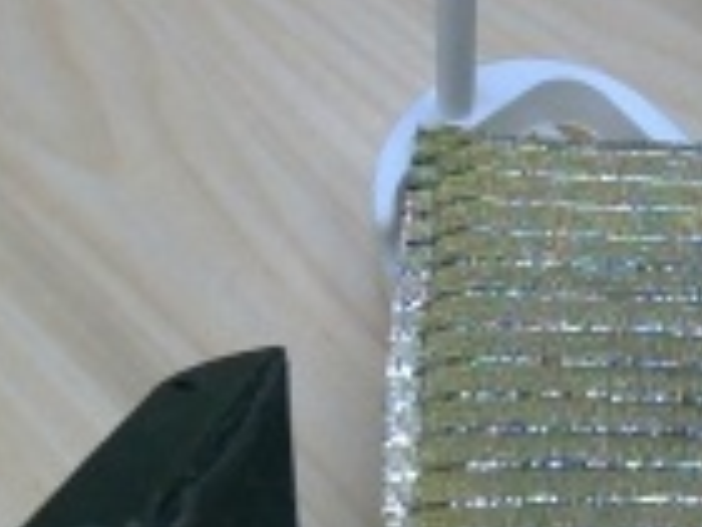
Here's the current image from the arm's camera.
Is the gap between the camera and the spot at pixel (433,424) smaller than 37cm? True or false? True
